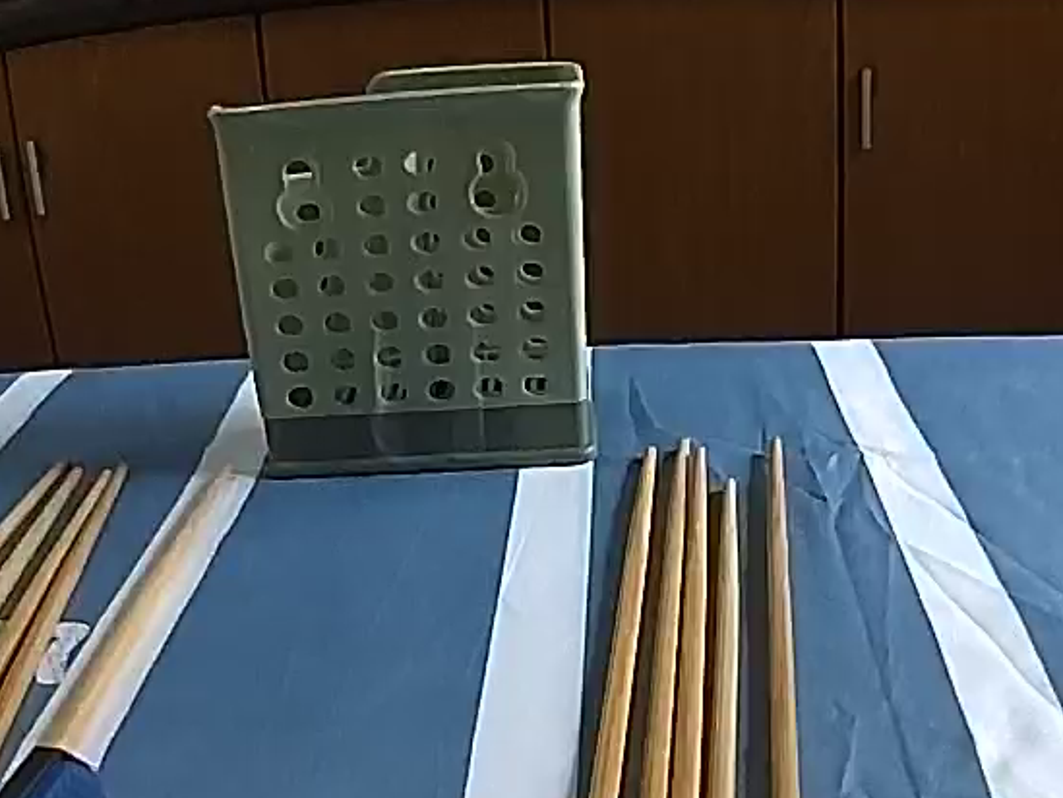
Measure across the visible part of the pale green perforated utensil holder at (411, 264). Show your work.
Actual span: about 12.9 cm
Edge pixels: (236, 277), (581, 261)
Apparent span = sqrt((581 - 236)^2 + (277 - 261)^2) = 345 px
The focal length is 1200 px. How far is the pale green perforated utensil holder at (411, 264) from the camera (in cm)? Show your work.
Distance = focal length * actual span / apparent span = 1200 * 12.9 / 345 = 44.9 cm
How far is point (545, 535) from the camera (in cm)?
41.6
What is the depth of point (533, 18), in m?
1.488
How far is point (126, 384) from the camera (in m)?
0.556
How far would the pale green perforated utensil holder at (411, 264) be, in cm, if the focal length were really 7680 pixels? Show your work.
Distance = focal length * actual span / apparent span = 7680 * 12.9 / 345 = 287.2 cm
